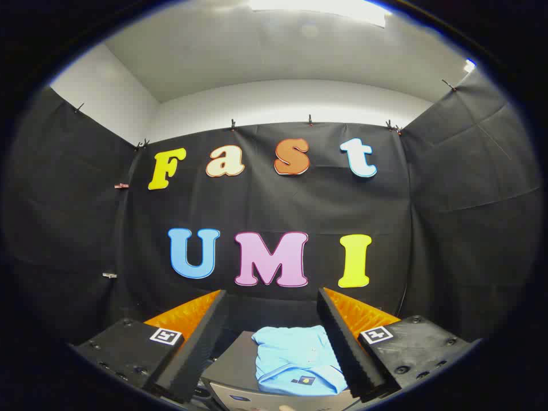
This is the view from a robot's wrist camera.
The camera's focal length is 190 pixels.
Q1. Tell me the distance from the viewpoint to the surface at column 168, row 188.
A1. 1.047 metres.

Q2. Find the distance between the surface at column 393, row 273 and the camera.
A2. 0.689 metres.

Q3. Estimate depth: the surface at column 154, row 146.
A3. 1.233 metres.

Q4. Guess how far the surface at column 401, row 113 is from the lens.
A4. 1.255 metres.

